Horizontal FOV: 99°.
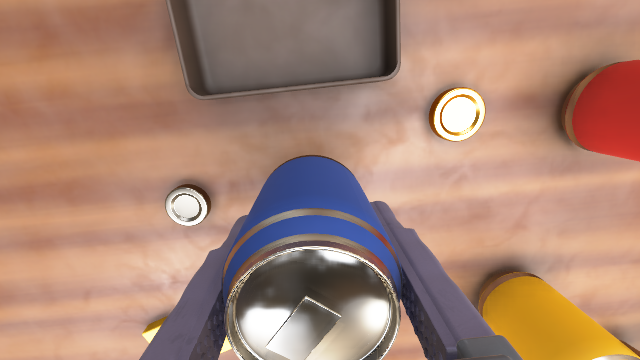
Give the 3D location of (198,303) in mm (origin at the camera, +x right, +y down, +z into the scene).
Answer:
(-41, 42, 93)

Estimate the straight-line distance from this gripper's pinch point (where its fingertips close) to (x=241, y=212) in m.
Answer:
0.095

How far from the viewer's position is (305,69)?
0.662ft

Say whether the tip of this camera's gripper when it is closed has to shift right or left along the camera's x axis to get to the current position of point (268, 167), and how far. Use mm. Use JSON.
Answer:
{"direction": "left", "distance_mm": 38}

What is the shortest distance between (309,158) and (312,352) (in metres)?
0.096

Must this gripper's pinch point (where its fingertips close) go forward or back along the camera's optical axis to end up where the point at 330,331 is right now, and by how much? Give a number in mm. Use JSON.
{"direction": "back", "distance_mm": 77}

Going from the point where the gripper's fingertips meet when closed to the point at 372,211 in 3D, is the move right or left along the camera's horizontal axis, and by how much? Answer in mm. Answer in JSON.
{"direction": "right", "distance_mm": 26}

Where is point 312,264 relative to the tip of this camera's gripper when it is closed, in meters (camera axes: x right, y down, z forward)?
(0.002, 0.001, -0.084)

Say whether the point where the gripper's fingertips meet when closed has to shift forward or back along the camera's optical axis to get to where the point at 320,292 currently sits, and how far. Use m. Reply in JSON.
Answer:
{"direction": "back", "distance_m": 0.081}

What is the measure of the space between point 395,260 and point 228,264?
0.186 feet

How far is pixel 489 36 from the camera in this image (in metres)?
0.202

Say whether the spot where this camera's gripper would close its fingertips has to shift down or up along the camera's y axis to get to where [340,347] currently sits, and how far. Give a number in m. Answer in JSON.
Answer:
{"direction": "down", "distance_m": 0.031}

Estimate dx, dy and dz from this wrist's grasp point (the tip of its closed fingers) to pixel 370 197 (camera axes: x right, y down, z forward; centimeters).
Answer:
(4.8, -1.0, 7.1)

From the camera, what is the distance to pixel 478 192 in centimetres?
23.9

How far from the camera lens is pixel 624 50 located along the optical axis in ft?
0.683

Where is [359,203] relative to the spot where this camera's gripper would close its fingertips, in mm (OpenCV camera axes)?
(19, -16, -60)

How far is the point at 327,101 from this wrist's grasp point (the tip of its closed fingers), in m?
0.097

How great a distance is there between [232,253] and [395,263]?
5.5cm

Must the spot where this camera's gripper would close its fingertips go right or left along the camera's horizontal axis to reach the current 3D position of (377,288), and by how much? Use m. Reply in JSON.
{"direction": "right", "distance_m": 0.022}

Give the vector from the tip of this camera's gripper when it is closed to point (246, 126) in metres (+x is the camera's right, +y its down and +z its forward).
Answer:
(-0.053, -0.067, 0.049)
